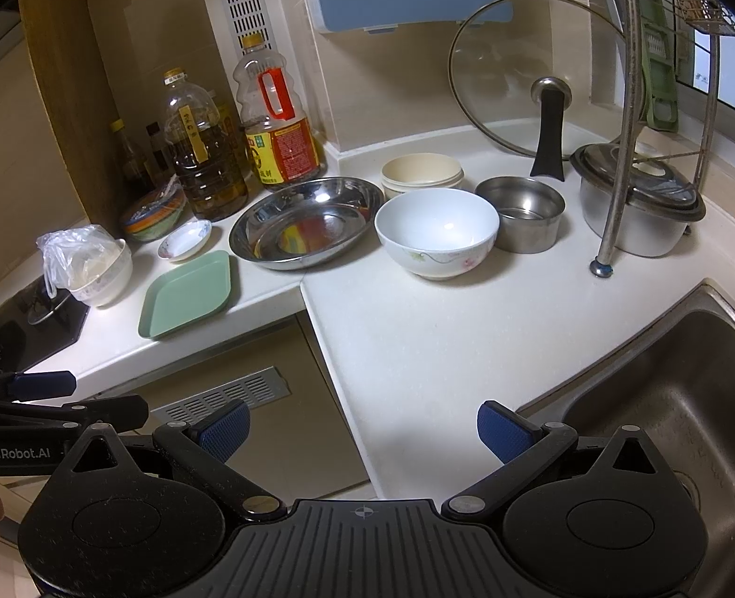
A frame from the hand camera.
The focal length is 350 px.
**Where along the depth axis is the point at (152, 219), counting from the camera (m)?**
Its depth is about 0.566 metres.

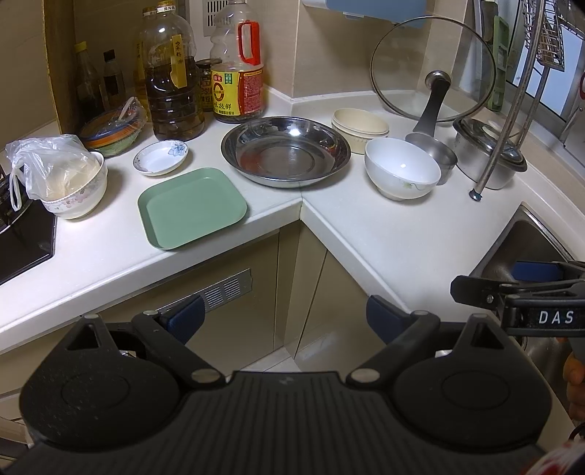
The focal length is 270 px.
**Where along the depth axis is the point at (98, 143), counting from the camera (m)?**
Its depth is about 0.424 metres.

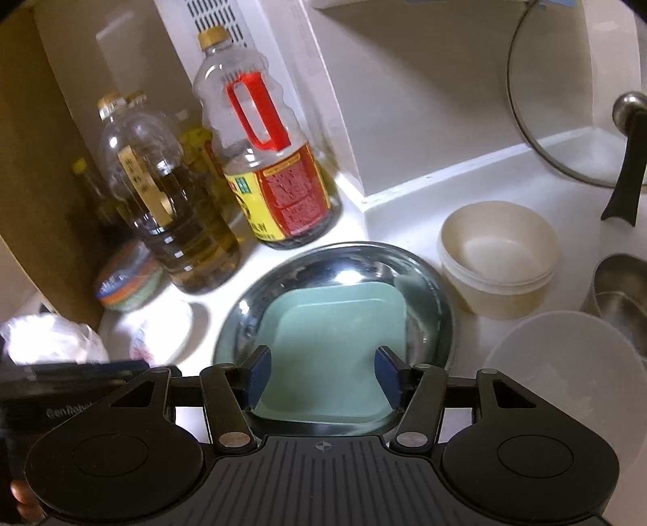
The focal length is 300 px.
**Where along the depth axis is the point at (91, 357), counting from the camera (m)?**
Its depth is about 0.298 metres.

